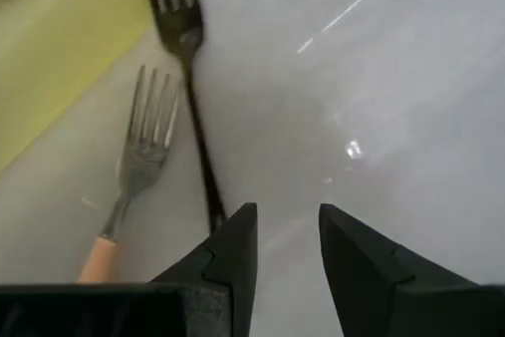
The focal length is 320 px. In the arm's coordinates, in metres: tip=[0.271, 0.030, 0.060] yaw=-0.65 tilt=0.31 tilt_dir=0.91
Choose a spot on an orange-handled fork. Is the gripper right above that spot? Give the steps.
Orange-handled fork: pixel (132, 172)
Where the gripper would land: (278, 190)
Offset right in the image ≈ -0.081 m
Offset up in the image ≈ 0.010 m
Image right, in the arm's axes = (cos(yaw), sin(yaw)) = (cos(-0.65), sin(-0.65)) = (0.796, -0.605)
Image up, in the arm's axes = (-sin(yaw), cos(yaw)) = (0.605, 0.796)
Move = offset right · image right + offset up · image up = -0.081 · (0.796, -0.605) + 0.010 · (0.605, 0.796) = (-0.058, 0.057) m
Target = tip + move = (0.271, 0.030) + (-0.058, 0.057) = (0.213, 0.087) m
Length of the move = √((-0.058)² + 0.057²) = 0.081 m
Lined up (within 0.02 m)? 0.081 ≥ 0.02, so no
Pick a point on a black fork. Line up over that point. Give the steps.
Black fork: pixel (191, 97)
Where the gripper would land: (278, 190)
Offset right in the image ≈ -0.047 m
Offset up in the image ≈ 0.051 m
Image right, in the arm's axes = (cos(yaw), sin(yaw)) = (cos(-0.65), sin(-0.65)) = (0.796, -0.605)
Image up, in the arm's axes = (-sin(yaw), cos(yaw)) = (0.605, 0.796)
Move = offset right · image right + offset up · image up = -0.047 · (0.796, -0.605) + 0.051 · (0.605, 0.796) = (-0.007, 0.069) m
Target = tip + move = (0.271, 0.030) + (-0.007, 0.069) = (0.264, 0.099) m
Length of the move = √((-0.007)² + 0.069²) = 0.069 m
Lined up before moving (within 0.02 m)? 0.069 ≥ 0.02, so no
